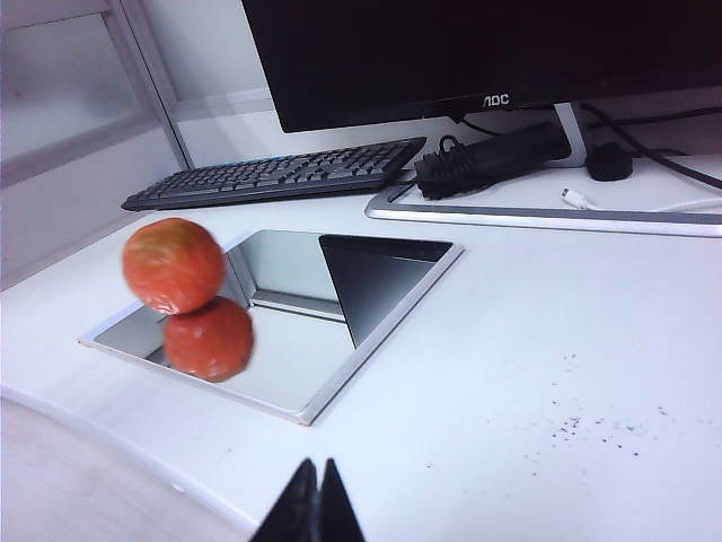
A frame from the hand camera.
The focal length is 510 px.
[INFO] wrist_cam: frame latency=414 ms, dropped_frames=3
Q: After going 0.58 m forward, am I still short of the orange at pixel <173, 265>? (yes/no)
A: no
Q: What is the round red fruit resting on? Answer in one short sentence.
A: The round red fruit is resting on a mirror.
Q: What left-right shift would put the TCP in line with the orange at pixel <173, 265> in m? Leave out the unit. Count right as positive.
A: -0.139
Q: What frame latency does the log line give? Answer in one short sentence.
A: The frame latency is 414 ms.
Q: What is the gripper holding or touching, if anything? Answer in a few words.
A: Nothing
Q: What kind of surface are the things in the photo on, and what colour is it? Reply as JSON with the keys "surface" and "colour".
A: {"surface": "desk", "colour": "white"}
